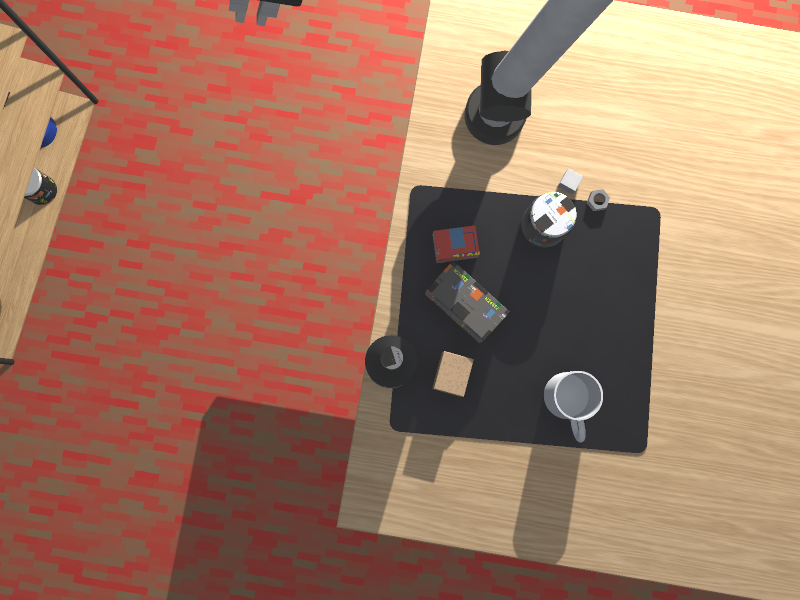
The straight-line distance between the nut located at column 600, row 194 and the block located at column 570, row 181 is 0.06 metres.
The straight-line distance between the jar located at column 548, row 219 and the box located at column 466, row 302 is 0.19 metres.
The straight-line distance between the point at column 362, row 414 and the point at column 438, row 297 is 0.24 metres.
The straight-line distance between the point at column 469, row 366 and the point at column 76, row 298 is 1.17 metres.
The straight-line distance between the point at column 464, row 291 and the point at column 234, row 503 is 1.00 metres.
